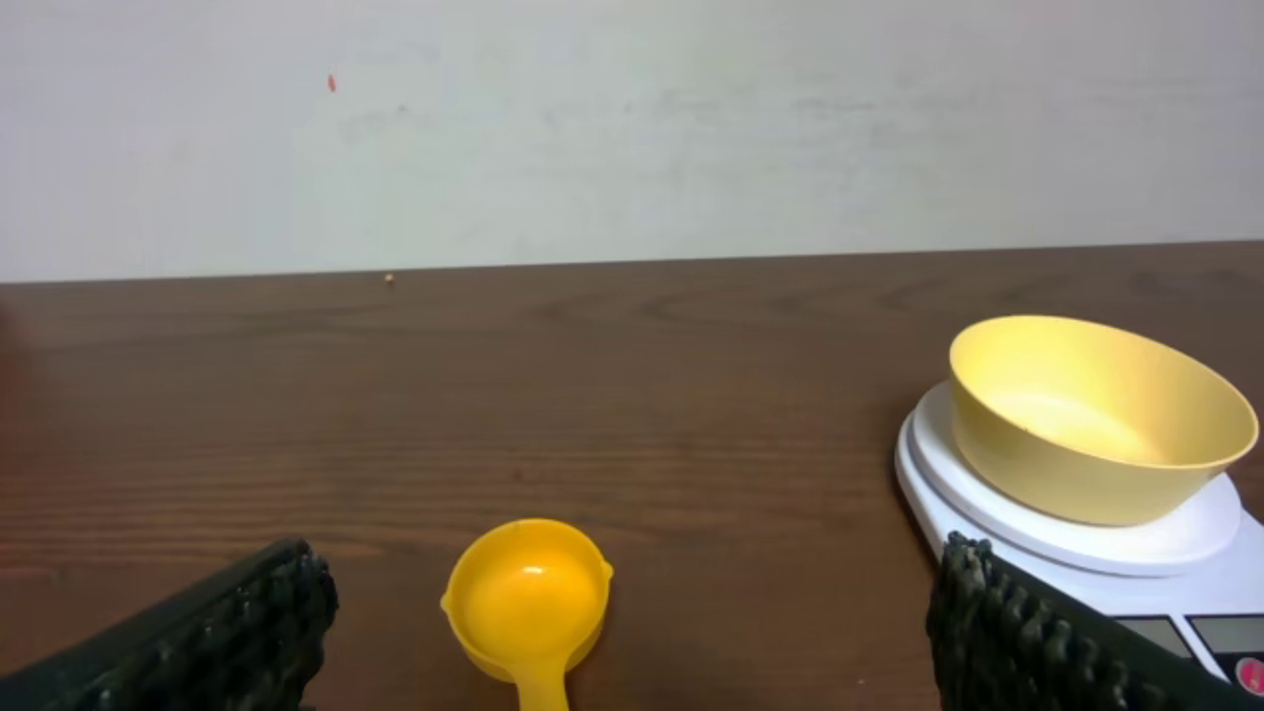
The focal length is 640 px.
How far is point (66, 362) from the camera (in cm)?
46.3
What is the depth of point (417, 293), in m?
0.55
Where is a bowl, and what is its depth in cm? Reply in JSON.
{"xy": [1099, 423], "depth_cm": 32.3}
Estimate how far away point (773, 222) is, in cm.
59.8
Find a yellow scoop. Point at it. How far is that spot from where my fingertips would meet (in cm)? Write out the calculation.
Where the fingertips would meet: pixel (630, 583), depth ≈ 9.5 cm
Yellow scoop: pixel (528, 585), depth ≈ 28.2 cm
Ahead = object depth - fingertip depth = 28.2 - 9.5 = 18.7 cm
Right of the fingertips ≈ -4.7 cm
Down from the fingertips ≈ 6.7 cm
Straight-line distance = √(ahead² + right² + down²) = √(18.7² + (-4.7)² + 6.7²) = 20.4 cm
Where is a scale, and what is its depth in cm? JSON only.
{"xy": [1166, 573], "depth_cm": 26.5}
